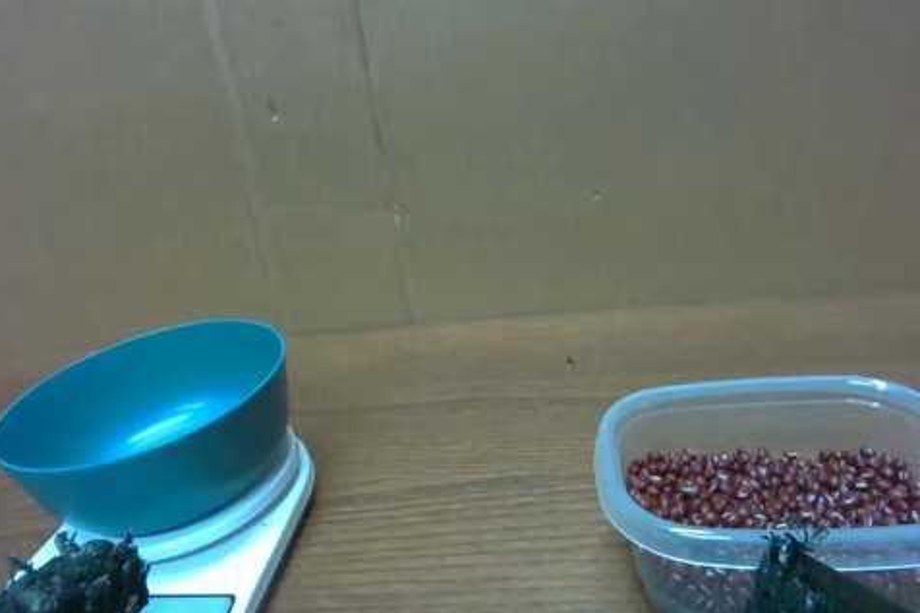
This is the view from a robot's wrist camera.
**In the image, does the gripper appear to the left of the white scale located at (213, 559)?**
no

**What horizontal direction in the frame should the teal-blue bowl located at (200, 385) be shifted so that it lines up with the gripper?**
right

